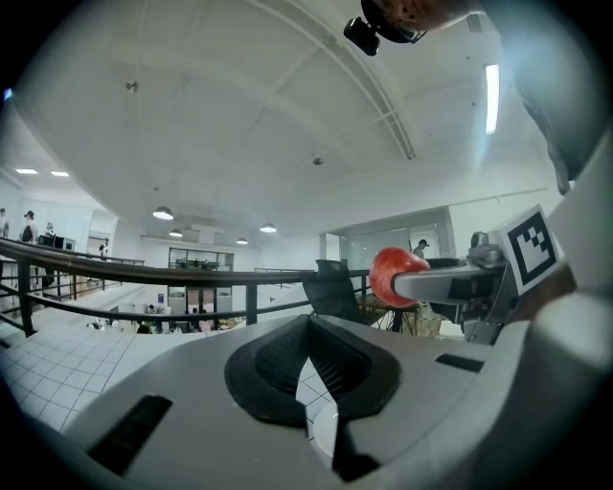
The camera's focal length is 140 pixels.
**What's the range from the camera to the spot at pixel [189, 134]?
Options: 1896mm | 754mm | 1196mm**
1896mm

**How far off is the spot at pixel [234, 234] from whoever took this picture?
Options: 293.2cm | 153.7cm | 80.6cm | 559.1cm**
559.1cm

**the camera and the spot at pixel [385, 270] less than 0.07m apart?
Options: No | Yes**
No

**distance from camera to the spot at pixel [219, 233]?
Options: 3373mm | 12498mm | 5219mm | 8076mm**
5219mm

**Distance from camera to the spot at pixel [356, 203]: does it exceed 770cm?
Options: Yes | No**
No

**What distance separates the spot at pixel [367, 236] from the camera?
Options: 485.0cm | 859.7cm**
485.0cm

